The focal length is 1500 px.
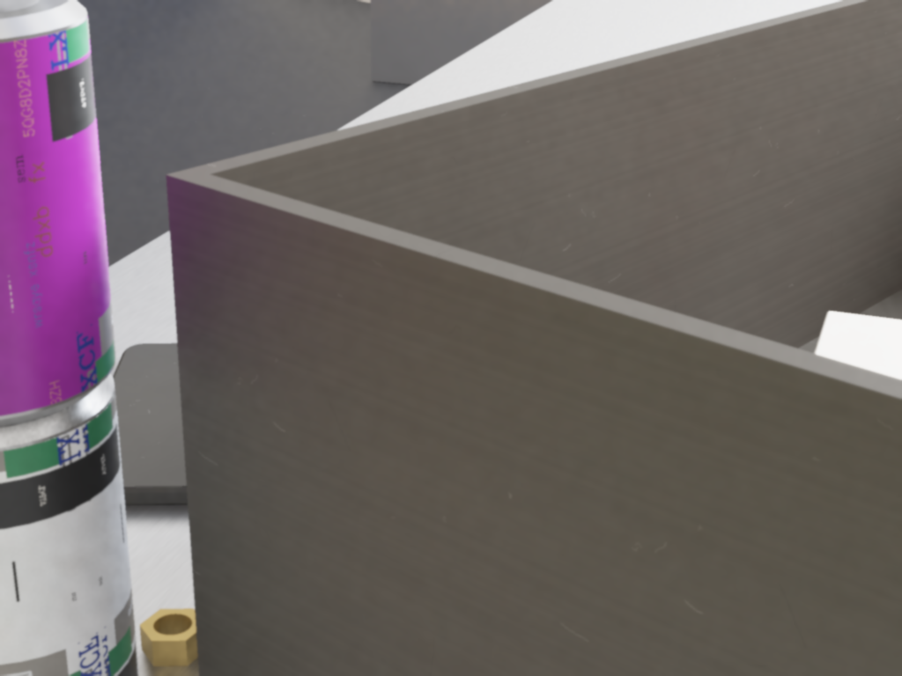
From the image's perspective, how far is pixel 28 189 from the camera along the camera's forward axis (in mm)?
389

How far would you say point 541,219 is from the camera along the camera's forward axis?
1.815ft

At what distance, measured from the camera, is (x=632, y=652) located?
1.170ft

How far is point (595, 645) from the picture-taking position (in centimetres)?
36.4

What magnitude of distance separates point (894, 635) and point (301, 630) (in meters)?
0.20

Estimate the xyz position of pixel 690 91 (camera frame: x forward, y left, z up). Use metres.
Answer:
(0.607, -0.097, 0.100)

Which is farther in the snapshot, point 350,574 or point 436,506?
point 350,574

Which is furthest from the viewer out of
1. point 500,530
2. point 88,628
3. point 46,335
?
point 88,628

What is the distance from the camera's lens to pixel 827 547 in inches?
12.23

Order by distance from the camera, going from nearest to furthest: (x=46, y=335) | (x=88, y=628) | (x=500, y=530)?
(x=500, y=530)
(x=46, y=335)
(x=88, y=628)

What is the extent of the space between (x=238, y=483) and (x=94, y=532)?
0.04 m

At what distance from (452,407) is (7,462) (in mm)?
128

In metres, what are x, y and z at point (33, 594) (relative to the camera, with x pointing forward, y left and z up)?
(0.428, 0.119, -0.073)

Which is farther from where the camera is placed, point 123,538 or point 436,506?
point 123,538

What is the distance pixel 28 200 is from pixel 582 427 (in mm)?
157

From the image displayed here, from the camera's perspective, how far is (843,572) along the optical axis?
1.016 ft

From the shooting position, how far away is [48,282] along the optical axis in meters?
0.40

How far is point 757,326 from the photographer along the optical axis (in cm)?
70.6

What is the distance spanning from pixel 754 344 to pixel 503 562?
9.8cm

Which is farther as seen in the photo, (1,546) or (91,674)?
(91,674)

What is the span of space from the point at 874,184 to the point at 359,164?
1.241 ft

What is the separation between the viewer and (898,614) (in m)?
0.30

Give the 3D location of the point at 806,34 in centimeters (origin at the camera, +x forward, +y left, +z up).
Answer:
(66.7, -15.8, 13.5)
